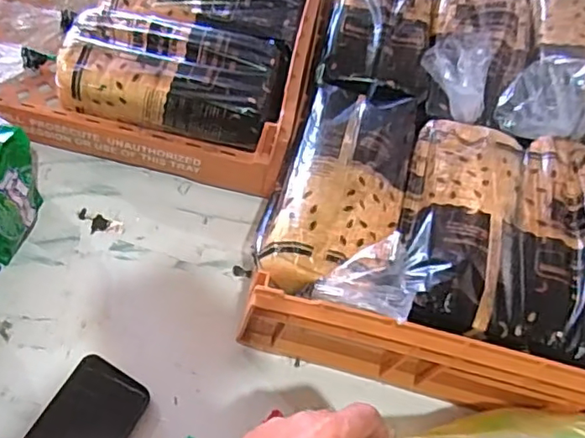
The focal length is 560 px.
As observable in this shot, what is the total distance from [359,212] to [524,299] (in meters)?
0.157

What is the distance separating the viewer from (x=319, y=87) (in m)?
0.617

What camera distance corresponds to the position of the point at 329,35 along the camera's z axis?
0.679 m

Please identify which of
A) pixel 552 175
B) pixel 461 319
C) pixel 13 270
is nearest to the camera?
pixel 461 319

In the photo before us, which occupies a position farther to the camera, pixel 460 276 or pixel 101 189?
pixel 101 189

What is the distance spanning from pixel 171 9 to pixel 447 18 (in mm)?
324

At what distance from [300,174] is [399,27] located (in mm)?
243

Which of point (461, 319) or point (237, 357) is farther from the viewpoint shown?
point (237, 357)

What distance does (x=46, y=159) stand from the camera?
0.652 meters

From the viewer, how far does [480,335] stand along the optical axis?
1.670ft

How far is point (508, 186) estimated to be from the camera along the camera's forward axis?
588 mm

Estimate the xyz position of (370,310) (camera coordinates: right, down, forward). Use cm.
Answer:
(6.0, 7.6, 48.6)

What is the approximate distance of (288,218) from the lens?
52.3 centimetres

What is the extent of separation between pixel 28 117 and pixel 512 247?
1.727 ft

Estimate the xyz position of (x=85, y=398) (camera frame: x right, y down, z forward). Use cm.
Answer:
(-19.9, 17.4, 50.9)

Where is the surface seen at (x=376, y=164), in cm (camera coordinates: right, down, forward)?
(7.5, -5.1, 57.0)

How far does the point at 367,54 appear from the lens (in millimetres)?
664

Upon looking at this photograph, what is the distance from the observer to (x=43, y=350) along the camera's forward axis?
532 millimetres

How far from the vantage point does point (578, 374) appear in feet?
1.644

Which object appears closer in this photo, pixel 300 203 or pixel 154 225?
pixel 300 203

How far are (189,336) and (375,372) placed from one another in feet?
0.620

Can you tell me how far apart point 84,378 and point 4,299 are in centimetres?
12.8

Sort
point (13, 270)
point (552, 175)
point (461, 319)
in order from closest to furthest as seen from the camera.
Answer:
point (461, 319), point (13, 270), point (552, 175)
